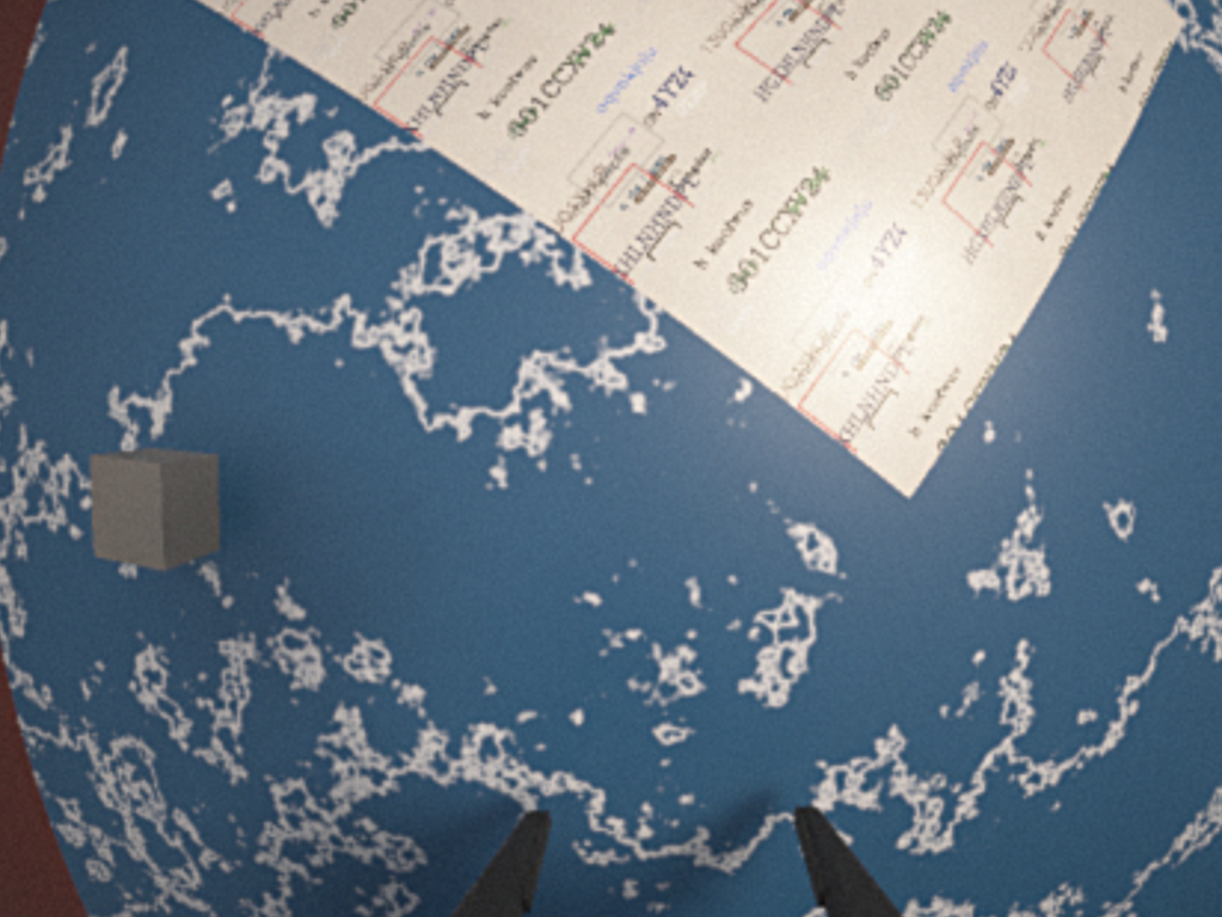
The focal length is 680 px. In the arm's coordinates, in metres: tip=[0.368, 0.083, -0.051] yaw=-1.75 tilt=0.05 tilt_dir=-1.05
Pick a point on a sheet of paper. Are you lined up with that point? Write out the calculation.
Sheet of paper: at (710, 28)
Going straight down, the gripper lands at: (669, 788)
Gap right in the image ≈ 0.014 m
Gap up in the image ≈ 0.207 m
Image right, in the arm's axes = (cos(yaw), sin(yaw)) = (cos(-1.75), sin(-1.75)) = (-0.178, -0.984)
Image up, in the arm's axes = (-sin(yaw), cos(yaw)) = (0.984, -0.178)
Move = gap right · image right + gap up · image up = 0.014 · (-0.178, -0.984) + 0.207 · (0.984, -0.178) = (0.201, -0.051) m
Goal = tip + move = (0.368, 0.083) + (0.201, -0.051) = (0.569, 0.032) m
Distance to move = √(0.201² + (-0.051)²) = 0.207 m
Lined up (within 0.02 m)? 0.207 ≥ 0.02, so no
